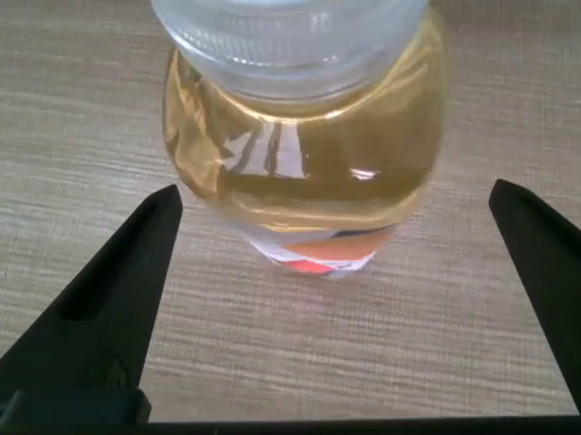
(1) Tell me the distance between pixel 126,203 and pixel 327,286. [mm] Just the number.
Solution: 123
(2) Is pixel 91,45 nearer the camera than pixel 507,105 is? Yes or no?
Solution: no
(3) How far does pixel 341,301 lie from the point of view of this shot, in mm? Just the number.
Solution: 203
